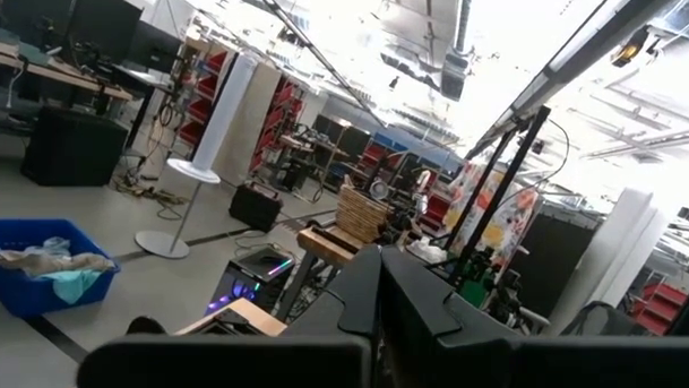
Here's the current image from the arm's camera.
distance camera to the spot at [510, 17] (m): 3.07
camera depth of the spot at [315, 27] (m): 5.47
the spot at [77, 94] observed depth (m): 3.35
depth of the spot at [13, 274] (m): 1.63
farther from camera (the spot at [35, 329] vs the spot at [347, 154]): spot at [347, 154]
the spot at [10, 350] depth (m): 1.49
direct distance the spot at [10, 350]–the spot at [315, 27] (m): 5.14
